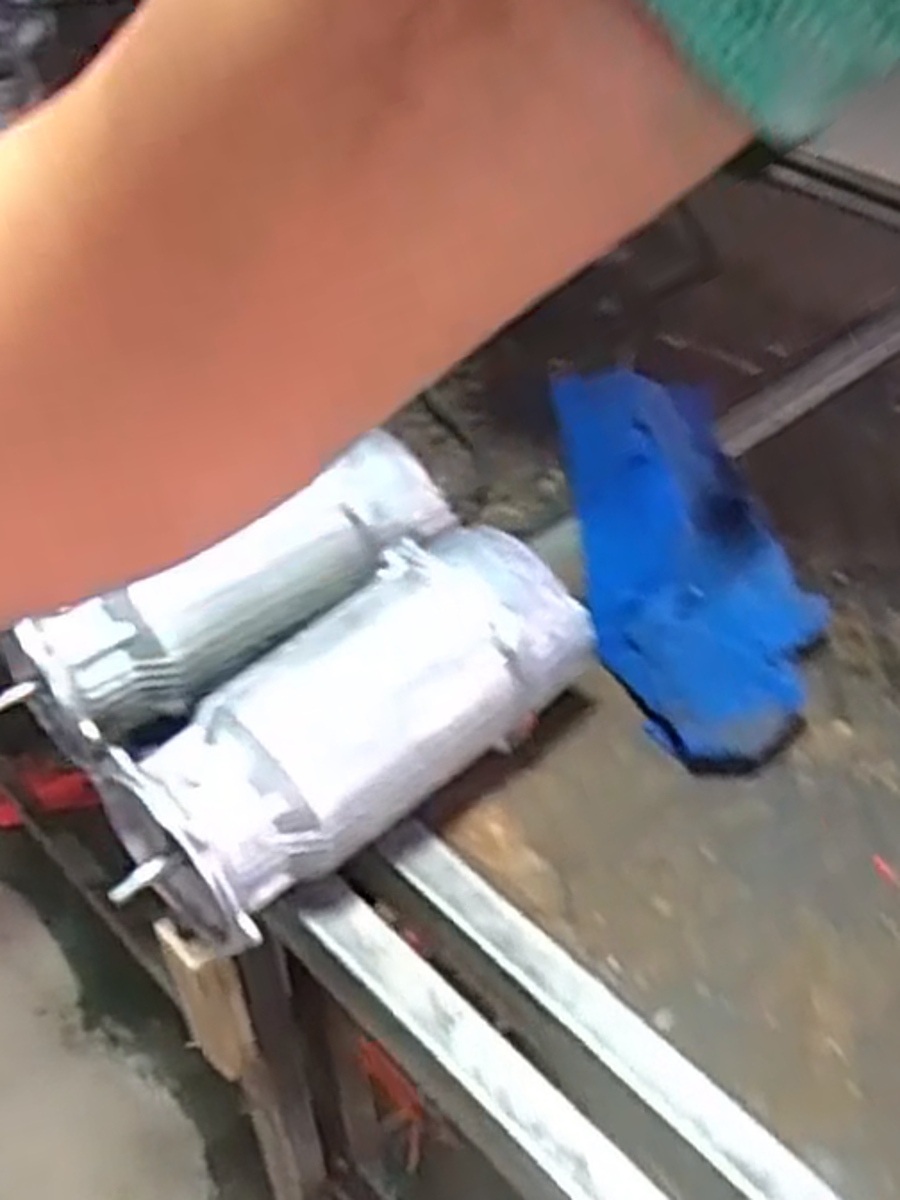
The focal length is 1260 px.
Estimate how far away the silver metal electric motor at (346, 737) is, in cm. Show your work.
Endpoints: (130, 884), (539, 559)
Real span ≈ 31.7 cm
Apparent span = √((539 - 130)² + (884 - 559)²) = 522 px
Distance from the camera = focal length · real span / apparent span = 1260 · 31.7 / 522 = 76.5 cm
